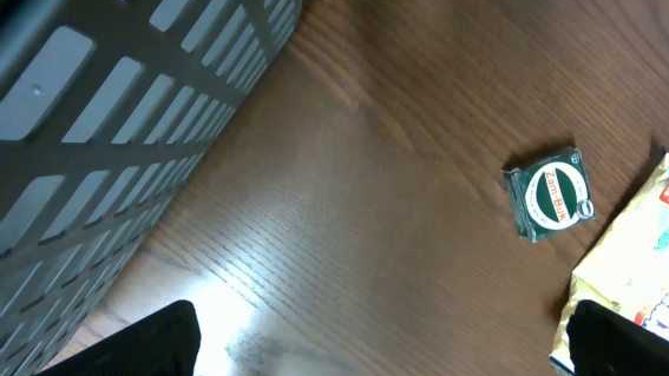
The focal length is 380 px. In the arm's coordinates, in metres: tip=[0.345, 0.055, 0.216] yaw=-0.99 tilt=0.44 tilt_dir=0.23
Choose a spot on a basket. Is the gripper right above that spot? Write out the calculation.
Basket: at (119, 93)
Spot straight below the gripper: (334, 217)
Gap right in the image ~ -0.074 m
Gap up in the image ~ 0.060 m
Image right, in the arm's axes = (cos(yaw), sin(yaw)) = (cos(-0.99), sin(-0.99)) = (0.549, -0.836)
Image up, in the arm's axes = (-sin(yaw), cos(yaw)) = (0.836, 0.549)
Move = gap right * image right + gap up * image up = -0.074 * (0.549, -0.836) + 0.060 * (0.836, 0.549) = (0.010, 0.095) m
Goal = tip + move = (0.345, 0.055) + (0.010, 0.095) = (0.355, 0.150) m
Distance to move = sqrt(0.010**2 + 0.095**2) = 0.096 m
Lined up (within 0.02 m)? 0.096 >= 0.02, so no
